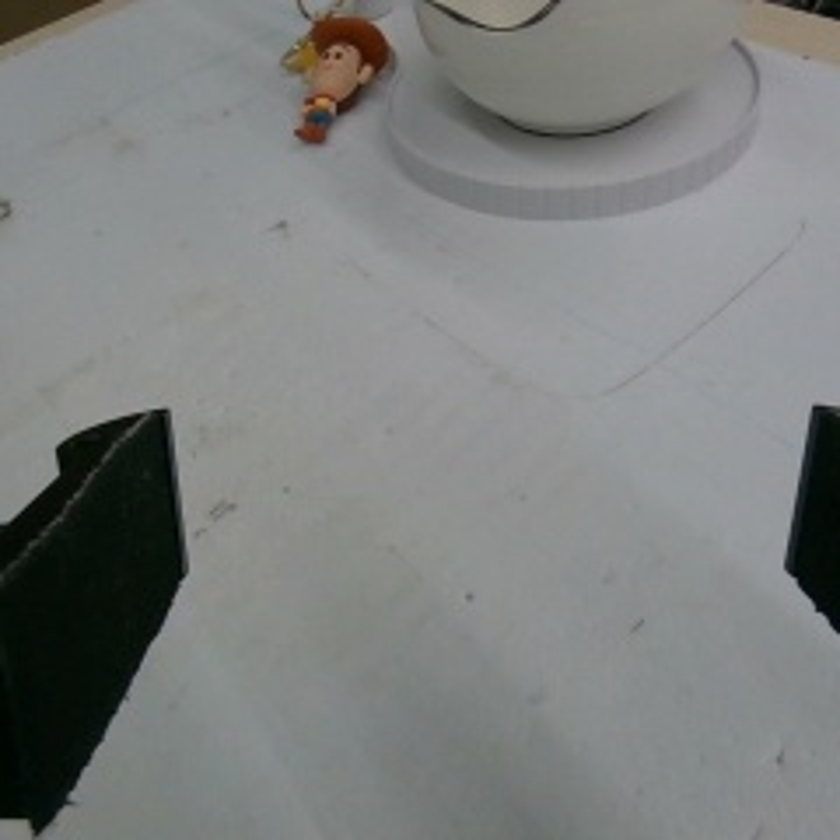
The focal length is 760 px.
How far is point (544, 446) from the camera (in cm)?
23.5
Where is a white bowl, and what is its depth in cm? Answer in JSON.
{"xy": [568, 64], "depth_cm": 27.1}
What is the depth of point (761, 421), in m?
0.231
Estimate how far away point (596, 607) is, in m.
0.198
